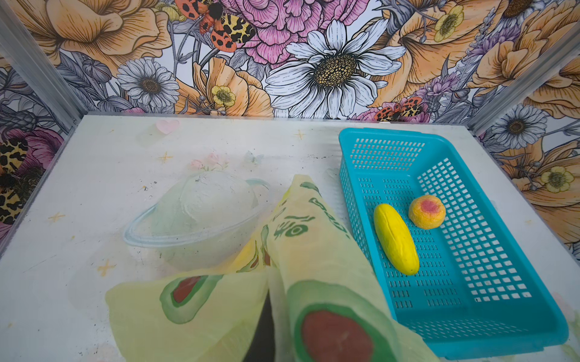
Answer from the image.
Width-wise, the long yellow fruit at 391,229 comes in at 2.1 inches.
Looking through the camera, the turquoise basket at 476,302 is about 14.3 inches away.
